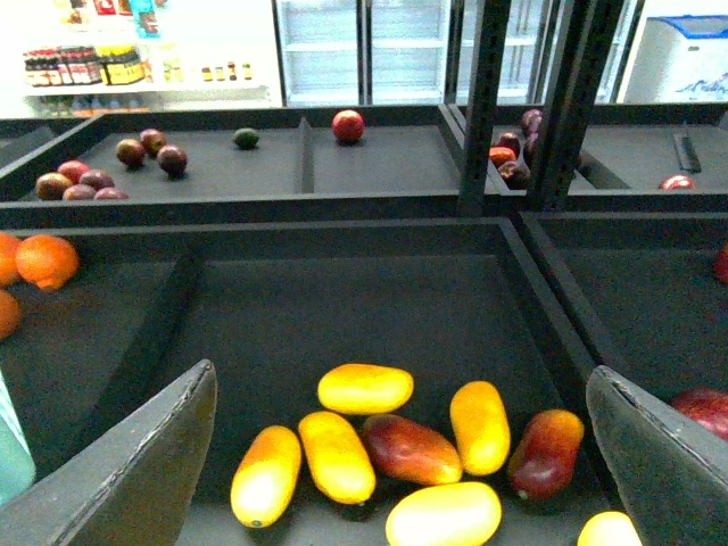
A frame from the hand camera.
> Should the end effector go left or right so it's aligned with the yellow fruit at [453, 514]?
right
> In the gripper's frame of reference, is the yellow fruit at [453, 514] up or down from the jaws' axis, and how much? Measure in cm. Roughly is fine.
35 centimeters down
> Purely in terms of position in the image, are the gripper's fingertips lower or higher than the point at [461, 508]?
higher
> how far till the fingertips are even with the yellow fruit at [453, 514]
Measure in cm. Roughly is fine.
19 centimeters
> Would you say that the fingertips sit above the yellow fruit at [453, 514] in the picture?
yes
